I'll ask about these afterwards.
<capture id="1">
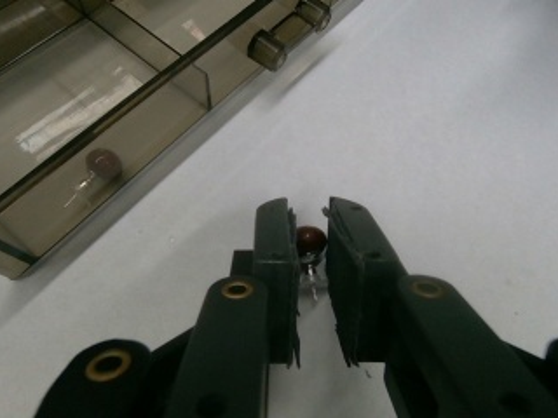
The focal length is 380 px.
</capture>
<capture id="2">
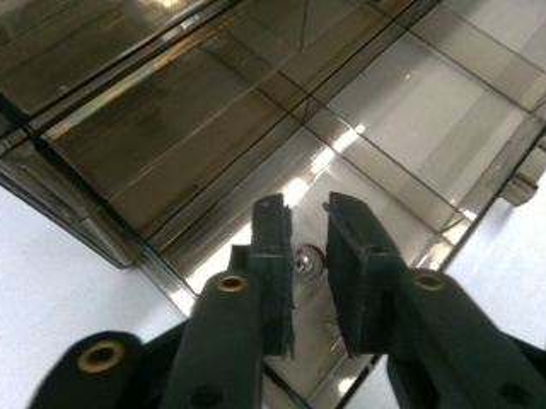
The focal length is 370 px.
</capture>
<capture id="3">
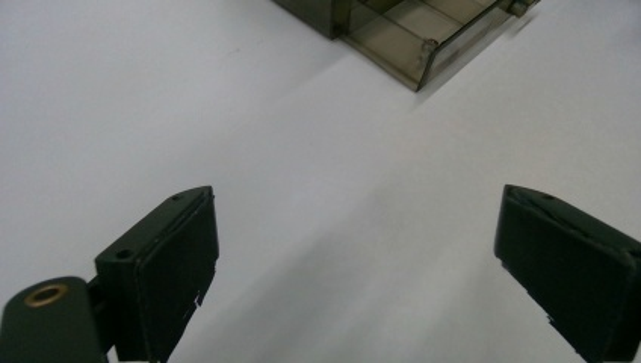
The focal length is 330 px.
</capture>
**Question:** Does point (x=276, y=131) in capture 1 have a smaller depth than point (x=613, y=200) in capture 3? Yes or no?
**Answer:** Yes.

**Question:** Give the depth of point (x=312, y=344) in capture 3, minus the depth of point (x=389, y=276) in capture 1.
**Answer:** 2.5 in.

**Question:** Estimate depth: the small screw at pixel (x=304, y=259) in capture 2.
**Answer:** Around 3.8 in.

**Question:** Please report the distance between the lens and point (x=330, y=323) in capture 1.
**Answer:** Around 4.1 in.

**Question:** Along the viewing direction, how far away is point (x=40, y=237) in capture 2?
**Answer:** Around 5.0 in.

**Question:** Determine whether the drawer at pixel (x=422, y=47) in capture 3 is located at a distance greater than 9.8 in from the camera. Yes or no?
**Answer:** No.

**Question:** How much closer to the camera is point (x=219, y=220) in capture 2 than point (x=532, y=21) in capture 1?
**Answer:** 1.4 in.

